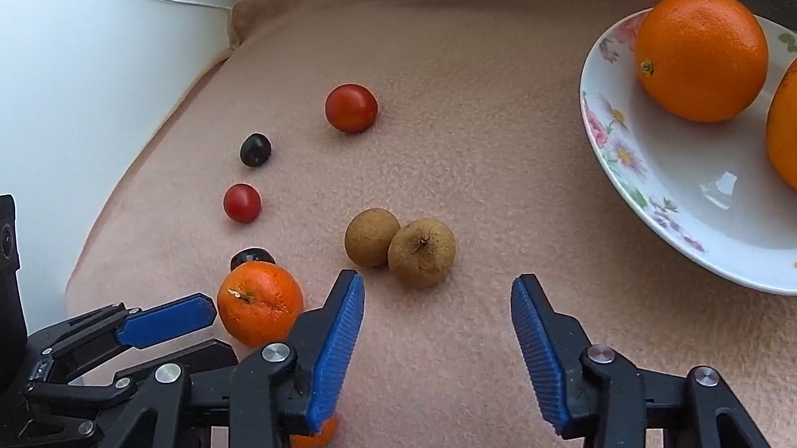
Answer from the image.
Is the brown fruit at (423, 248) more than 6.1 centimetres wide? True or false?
false
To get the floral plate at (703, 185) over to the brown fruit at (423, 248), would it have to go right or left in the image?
left
